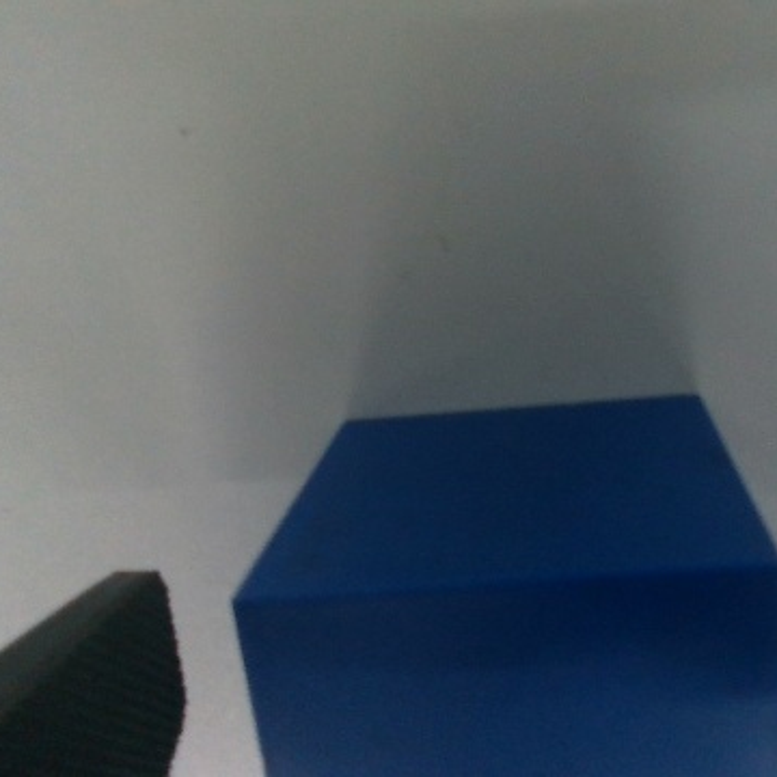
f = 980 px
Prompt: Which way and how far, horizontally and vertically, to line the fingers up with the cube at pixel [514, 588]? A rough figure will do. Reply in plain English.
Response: 0.00 m left and 0.01 m up, roughly.

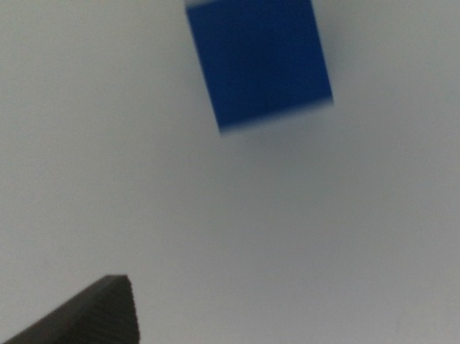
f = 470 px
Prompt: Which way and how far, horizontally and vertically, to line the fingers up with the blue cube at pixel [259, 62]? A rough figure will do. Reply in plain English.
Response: 0.02 m left and 0.05 m up, roughly.

